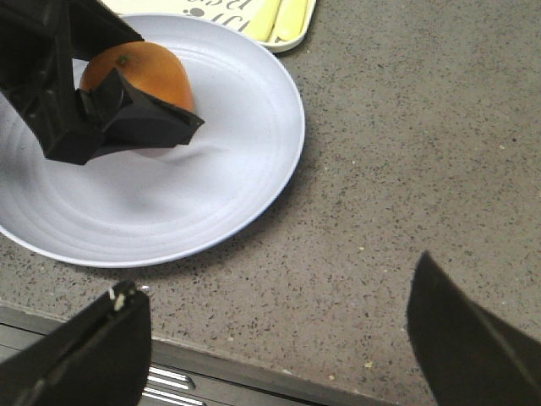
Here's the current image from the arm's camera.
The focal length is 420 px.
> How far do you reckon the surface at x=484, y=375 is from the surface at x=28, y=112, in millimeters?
218mm
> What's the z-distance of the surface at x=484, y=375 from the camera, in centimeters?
7.8cm
